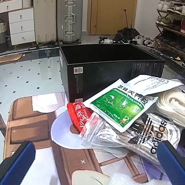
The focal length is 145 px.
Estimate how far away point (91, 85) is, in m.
0.21
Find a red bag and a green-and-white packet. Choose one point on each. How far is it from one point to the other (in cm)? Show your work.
Red bag: at (79, 117), depth ≈ 18.2 cm
Green-and-white packet: at (117, 105), depth ≈ 17.5 cm
Difference across the image ≈ 4.9 cm
Depth difference = 18.2 - 17.5 = 0.7 cm
Distance = √(difference across the image² + depth difference²) = √(4.9² + 0.7²) = 4.9 cm
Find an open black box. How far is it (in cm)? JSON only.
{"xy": [111, 70], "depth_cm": 21.2}
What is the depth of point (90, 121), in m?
0.17
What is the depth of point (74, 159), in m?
0.16
